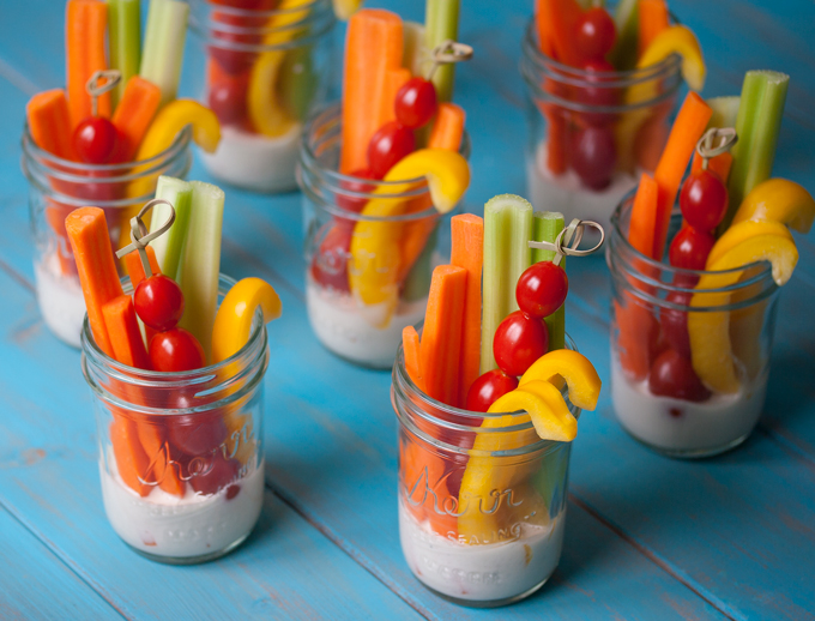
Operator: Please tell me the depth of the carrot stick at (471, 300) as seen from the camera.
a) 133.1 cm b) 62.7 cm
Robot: b
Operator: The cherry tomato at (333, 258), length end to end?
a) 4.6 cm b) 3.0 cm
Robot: b
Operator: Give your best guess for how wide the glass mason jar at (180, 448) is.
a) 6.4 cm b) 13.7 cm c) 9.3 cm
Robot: a
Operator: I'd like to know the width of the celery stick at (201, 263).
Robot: 1.4 cm
